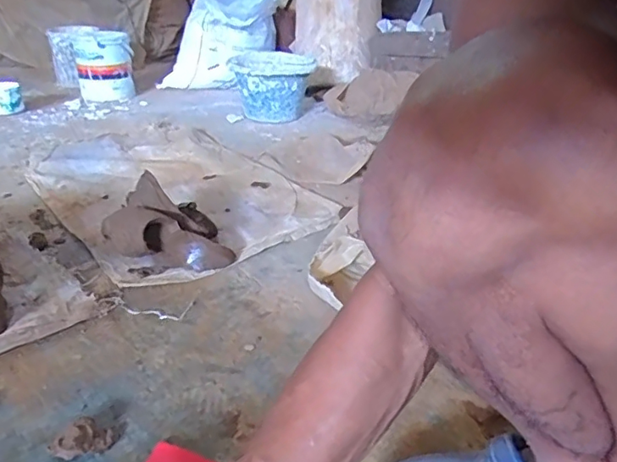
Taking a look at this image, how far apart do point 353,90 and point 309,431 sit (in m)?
1.360

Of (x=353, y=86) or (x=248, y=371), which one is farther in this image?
(x=353, y=86)

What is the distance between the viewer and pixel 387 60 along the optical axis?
161.7 centimetres

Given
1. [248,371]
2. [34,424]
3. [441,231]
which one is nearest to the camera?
[441,231]

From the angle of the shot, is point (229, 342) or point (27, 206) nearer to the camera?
point (229, 342)

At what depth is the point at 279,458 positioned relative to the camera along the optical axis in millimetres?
345

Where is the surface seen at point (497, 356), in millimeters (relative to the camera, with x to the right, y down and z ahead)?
(88, 58, 246)

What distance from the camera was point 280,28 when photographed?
1.838 m

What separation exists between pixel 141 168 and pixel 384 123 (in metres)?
0.687

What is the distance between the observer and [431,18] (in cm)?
175.0

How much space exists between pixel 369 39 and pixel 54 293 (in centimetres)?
130.2

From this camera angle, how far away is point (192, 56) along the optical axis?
169.0cm

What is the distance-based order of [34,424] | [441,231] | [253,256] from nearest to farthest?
[441,231]
[34,424]
[253,256]

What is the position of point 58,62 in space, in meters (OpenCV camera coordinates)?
(-0.823, -0.557, 1.744)

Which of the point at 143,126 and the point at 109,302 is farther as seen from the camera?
the point at 143,126

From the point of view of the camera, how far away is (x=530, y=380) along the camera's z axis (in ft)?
0.809

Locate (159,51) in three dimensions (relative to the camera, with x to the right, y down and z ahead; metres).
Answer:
(-0.592, -0.716, 2.105)

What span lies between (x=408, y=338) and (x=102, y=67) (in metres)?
1.477

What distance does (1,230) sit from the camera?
2.928ft

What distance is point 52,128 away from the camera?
138.3 centimetres

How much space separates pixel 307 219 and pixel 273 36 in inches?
41.16

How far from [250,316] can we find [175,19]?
72.85 inches

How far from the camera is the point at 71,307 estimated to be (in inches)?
28.46
